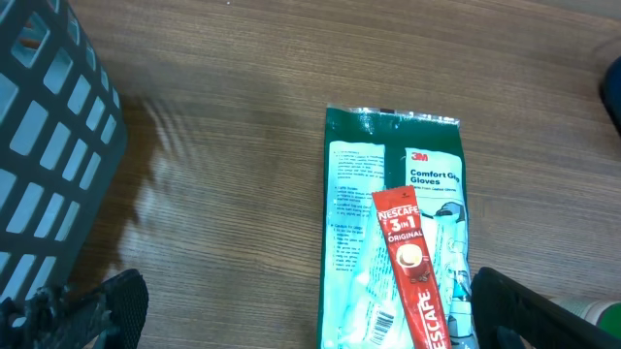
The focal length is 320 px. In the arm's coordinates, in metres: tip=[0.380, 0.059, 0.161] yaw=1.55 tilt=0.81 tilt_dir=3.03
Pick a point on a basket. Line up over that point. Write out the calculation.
Basket: at (63, 132)
Where the gripper would land: (289, 288)
Error right in the picture ≈ -0.138 m
Error up in the picture ≈ 0.083 m
Picture right, in the arm's axes = (cos(yaw), sin(yaw)) = (cos(1.55), sin(1.55)) = (0.021, 1.000)
Picture up, in the arm's axes = (-sin(yaw), cos(yaw)) = (-1.000, 0.021)
Move = error right * picture right + error up * picture up = -0.138 * (0.021, 1.000) + 0.083 * (-1.000, 0.021) = (-0.086, -0.136) m
Target = tip + move = (0.380, 0.059) + (-0.086, -0.136) = (0.294, -0.077) m
Length of the move = sqrt((-0.086)^2 + (-0.136)^2) = 0.161 m
Lined up before the move (within 0.02 m)? 0.161 >= 0.02, so no
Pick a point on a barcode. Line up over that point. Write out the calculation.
Barcode: at (384, 319)
Where the gripper would land: (289, 288)
Error right in the picture ≈ 0.066 m
Error up in the picture ≈ -0.020 m
Picture right, in the arm's axes = (cos(yaw), sin(yaw)) = (cos(1.55), sin(1.55)) = (0.021, 1.000)
Picture up, in the arm's axes = (-sin(yaw), cos(yaw)) = (-1.000, 0.021)
Move = error right * picture right + error up * picture up = 0.066 * (0.021, 1.000) + (-0.020) * (-1.000, 0.021) = (0.021, 0.066) m
Target = tip + move = (0.380, 0.059) + (0.021, 0.066) = (0.401, 0.125) m
Length of the move = sqrt(0.021^2 + 0.066^2) = 0.069 m
Lined up before the move (within 0.02 m)? 0.069 >= 0.02, so no
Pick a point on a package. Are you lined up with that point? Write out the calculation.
Package: at (393, 149)
Where the gripper would land: (289, 288)
Error right in the picture ≈ 0.091 m
Error up in the picture ≈ 0.123 m
Picture right, in the arm's axes = (cos(yaw), sin(yaw)) = (cos(1.55), sin(1.55)) = (0.021, 1.000)
Picture up, in the arm's axes = (-sin(yaw), cos(yaw)) = (-1.000, 0.021)
Move = error right * picture right + error up * picture up = 0.091 * (0.021, 1.000) + 0.123 * (-1.000, 0.021) = (-0.121, 0.094) m
Target = tip + move = (0.380, 0.059) + (-0.121, 0.094) = (0.259, 0.153) m
Length of the move = sqrt((-0.121)^2 + 0.094^2) = 0.153 m
Lined up (within 0.02 m)? 0.153 >= 0.02, so no
